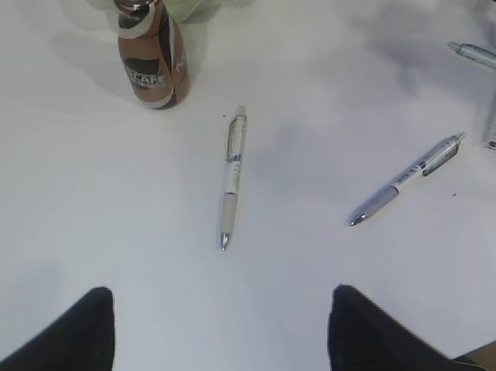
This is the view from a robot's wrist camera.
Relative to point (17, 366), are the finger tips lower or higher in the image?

higher

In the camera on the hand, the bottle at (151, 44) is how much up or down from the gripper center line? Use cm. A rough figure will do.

6 centimetres up

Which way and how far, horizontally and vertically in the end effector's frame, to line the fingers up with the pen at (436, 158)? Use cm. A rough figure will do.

21 centimetres right / 4 centimetres down

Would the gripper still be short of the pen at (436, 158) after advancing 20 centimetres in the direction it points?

yep

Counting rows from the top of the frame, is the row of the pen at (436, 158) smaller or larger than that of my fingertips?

smaller

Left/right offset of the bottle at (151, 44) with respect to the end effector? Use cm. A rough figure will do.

5 centimetres left

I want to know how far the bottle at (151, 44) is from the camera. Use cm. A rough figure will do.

36 centimetres

